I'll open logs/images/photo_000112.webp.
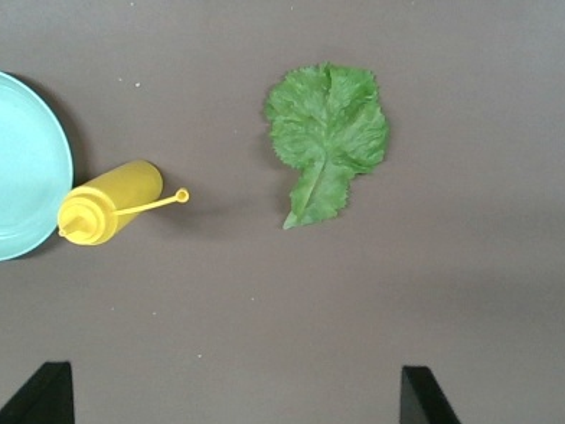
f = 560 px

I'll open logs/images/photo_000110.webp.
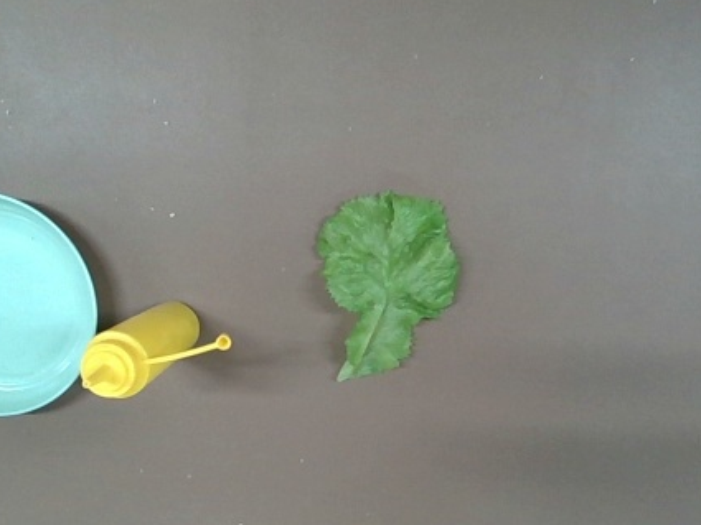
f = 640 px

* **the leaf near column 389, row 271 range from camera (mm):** 541
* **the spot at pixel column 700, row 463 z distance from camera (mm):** 566
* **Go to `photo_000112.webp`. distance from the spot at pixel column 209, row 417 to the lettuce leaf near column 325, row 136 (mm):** 340
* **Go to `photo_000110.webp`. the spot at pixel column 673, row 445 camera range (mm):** 565
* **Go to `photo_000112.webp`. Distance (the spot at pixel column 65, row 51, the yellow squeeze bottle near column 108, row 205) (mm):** 203
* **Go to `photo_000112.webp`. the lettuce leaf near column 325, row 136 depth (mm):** 535
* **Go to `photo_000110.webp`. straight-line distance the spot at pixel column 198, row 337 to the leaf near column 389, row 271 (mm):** 181
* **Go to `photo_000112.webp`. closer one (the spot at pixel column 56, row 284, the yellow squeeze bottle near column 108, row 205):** yellow squeeze bottle near column 108, row 205
